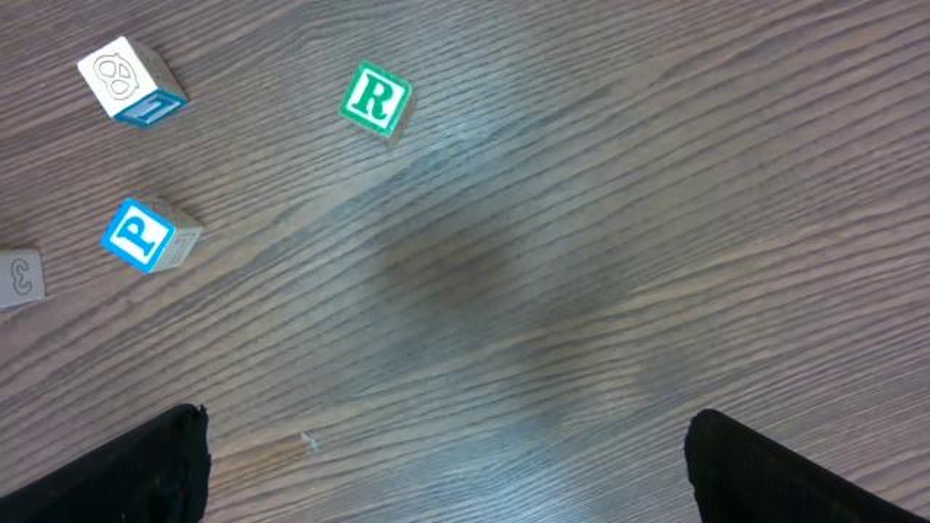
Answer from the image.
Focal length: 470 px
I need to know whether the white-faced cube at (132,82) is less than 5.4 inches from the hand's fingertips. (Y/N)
N
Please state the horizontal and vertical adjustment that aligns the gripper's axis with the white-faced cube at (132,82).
6.5 inches left, then 2.2 inches up
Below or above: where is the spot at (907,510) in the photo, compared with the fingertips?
below
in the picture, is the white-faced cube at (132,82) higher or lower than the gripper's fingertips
higher
